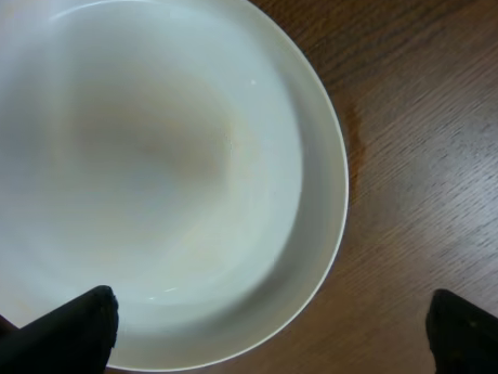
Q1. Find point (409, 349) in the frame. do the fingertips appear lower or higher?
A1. Higher

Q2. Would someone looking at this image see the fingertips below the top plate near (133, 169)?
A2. Yep

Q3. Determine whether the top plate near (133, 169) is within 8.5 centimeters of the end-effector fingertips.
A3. Nope

